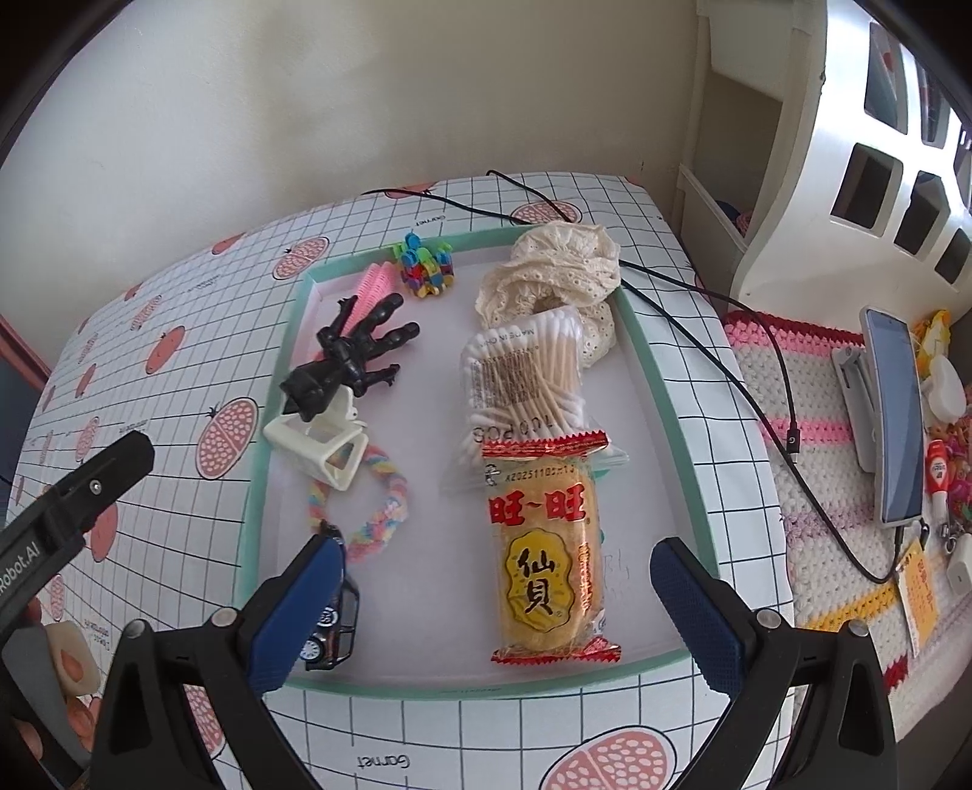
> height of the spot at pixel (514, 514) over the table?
Its height is 4.2 cm.
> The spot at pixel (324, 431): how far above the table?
It's 3.6 cm up.
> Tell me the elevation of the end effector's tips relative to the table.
The tips are 6.0 cm up.
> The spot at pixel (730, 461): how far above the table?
Its height is 0.0 cm.
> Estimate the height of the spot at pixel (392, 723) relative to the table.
It's 0.0 cm up.
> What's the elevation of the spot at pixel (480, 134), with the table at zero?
Its height is 3.7 cm.
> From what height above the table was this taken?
The camera is at 19.1 cm.
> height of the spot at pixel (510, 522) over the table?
Its height is 4.0 cm.
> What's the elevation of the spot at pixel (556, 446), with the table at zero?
Its height is 4.4 cm.
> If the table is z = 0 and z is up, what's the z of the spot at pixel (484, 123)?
Its height is 5.4 cm.
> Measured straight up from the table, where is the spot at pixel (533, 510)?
Its height is 4.5 cm.
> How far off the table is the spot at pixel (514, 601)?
It's 3.1 cm up.
